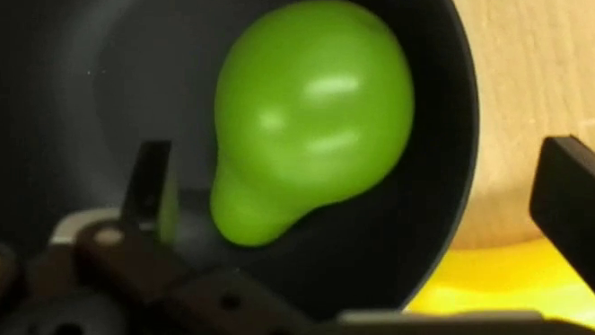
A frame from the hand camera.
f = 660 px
Range to the point at (159, 127)?
25.8cm
is the point at (188, 66) further away than 40cm from cam
No
How distant is the point at (188, 66) from the point at (133, 136)?
3.6cm
